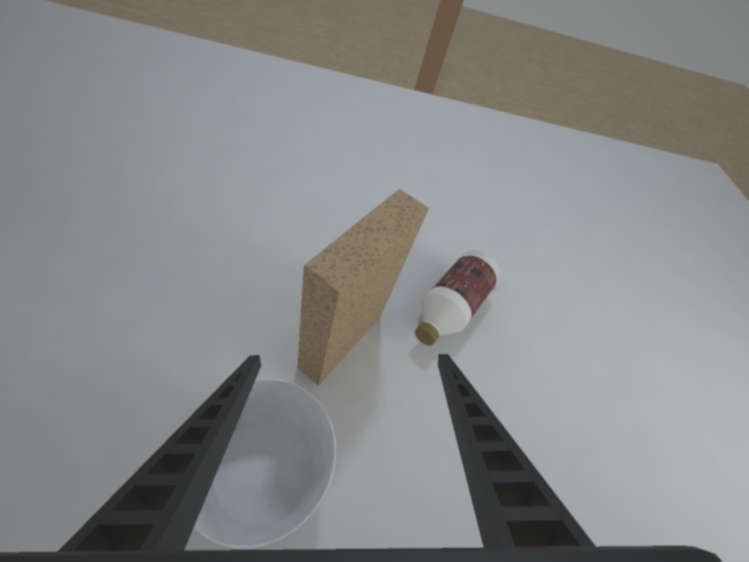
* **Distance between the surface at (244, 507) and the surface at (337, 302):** 240mm
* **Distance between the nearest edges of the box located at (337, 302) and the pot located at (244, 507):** 37mm
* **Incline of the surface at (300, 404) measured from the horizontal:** 82°
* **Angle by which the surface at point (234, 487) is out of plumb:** 90°
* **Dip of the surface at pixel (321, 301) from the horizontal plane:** 90°
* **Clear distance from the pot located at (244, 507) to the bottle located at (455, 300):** 168mm
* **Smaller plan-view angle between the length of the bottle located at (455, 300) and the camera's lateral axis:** 51°
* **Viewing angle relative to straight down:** 37°
